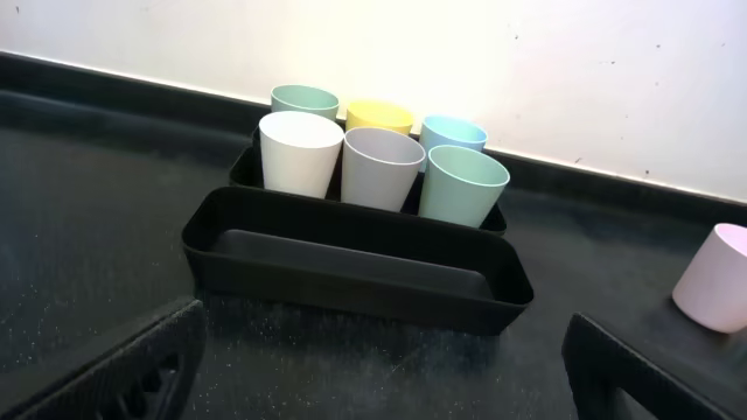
The white cup seen at (309, 133) is located 300 mm from the end effector's fingertips.
The pink cup seen at (709, 293) is located 405 mm from the end effector's fingertips.
The yellow cup seen at (364, 110) is located 381 mm from the end effector's fingertips.
The blue cup seen at (468, 135) is located 378 mm from the end effector's fingertips.
